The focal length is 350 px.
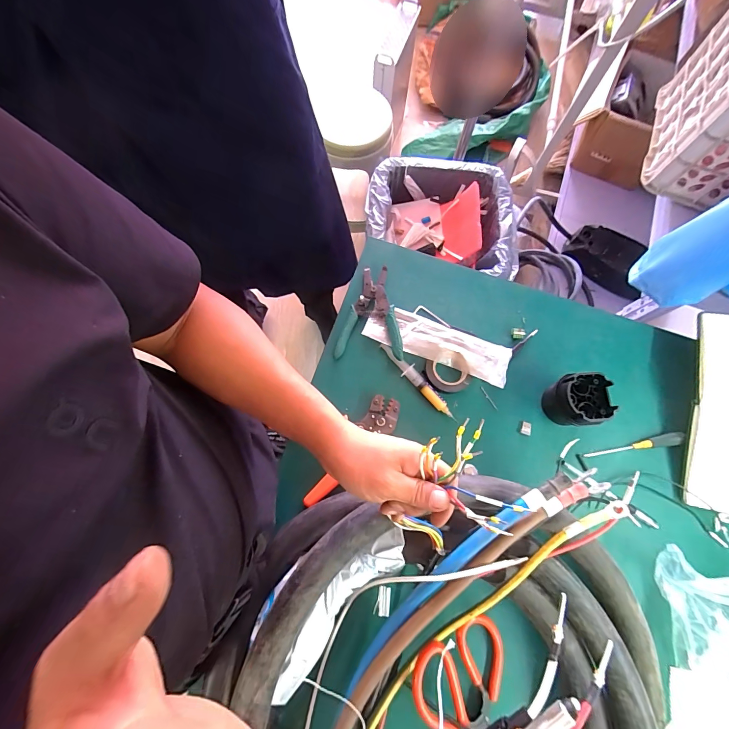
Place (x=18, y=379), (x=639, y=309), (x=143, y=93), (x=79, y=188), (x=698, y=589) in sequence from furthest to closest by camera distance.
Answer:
(x=639, y=309), (x=698, y=589), (x=143, y=93), (x=79, y=188), (x=18, y=379)

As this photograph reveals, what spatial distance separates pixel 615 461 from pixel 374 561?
1.269 feet

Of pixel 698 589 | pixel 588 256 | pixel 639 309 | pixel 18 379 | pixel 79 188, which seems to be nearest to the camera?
pixel 18 379

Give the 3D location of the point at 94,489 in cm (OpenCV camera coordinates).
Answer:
(-14.7, 6.8, 18.9)

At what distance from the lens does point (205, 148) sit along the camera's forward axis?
471mm

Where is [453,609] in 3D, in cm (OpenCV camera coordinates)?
(10.9, 30.1, 42.5)

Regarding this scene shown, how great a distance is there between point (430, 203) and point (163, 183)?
0.85 m

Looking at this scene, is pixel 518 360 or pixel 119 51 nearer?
pixel 119 51

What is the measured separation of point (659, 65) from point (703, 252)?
1.66m

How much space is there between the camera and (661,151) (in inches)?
30.90

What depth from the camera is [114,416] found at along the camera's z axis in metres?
0.19

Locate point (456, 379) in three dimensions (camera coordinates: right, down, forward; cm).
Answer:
(14.1, 2.3, 53.0)

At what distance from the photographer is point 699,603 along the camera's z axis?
465mm

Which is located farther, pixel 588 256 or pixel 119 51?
pixel 588 256

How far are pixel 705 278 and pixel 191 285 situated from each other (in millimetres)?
672

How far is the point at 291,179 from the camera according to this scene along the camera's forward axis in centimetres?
55.1

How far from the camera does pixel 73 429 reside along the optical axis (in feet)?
0.57

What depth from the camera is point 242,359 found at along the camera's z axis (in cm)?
32.0

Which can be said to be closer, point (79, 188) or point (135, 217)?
point (79, 188)

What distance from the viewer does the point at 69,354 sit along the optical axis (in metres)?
0.17

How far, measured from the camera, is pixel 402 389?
53.5cm

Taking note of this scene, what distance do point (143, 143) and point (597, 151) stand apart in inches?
73.26

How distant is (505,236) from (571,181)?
111.8cm
